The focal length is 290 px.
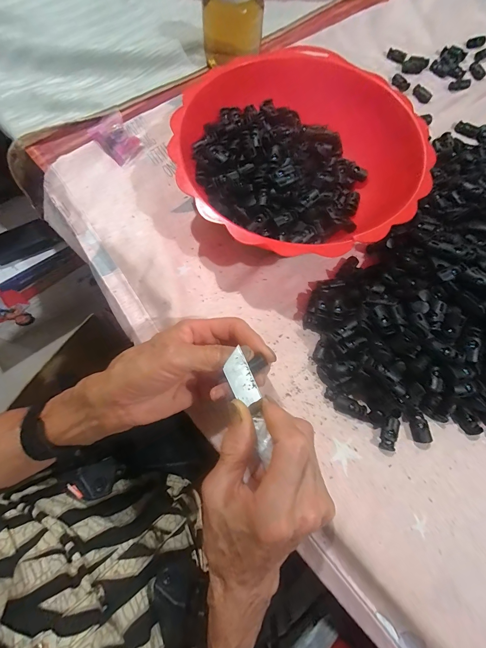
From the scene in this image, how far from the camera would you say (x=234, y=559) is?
178 millimetres

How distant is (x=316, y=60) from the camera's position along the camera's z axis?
1.040ft

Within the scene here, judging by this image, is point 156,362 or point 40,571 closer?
point 156,362

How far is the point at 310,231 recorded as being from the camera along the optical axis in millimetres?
285

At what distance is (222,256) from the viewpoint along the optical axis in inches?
12.44

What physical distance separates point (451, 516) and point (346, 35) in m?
0.610

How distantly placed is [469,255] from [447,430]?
0.511 ft

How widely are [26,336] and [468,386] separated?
3.063 feet

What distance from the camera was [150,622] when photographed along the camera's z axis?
0.253 m

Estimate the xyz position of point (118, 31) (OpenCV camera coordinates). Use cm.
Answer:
(-17.6, -41.3, 41.3)

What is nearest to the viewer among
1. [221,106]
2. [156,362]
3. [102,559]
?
[156,362]

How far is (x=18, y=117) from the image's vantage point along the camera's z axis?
36.7cm

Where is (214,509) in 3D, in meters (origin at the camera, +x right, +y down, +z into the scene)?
(-0.018, 0.117, 0.185)

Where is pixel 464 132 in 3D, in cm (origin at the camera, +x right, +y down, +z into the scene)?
(28.5, -24.6, 37.6)

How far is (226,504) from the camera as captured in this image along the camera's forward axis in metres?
0.185

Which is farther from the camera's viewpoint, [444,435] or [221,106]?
[221,106]

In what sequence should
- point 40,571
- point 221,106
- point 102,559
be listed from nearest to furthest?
point 40,571 < point 102,559 < point 221,106

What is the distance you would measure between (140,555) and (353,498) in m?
0.198

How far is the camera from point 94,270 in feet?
1.030

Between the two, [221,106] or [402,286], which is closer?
[402,286]

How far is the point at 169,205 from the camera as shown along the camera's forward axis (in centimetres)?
33.3

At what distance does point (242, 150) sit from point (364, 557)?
0.374 meters

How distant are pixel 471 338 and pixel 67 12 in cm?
66.9
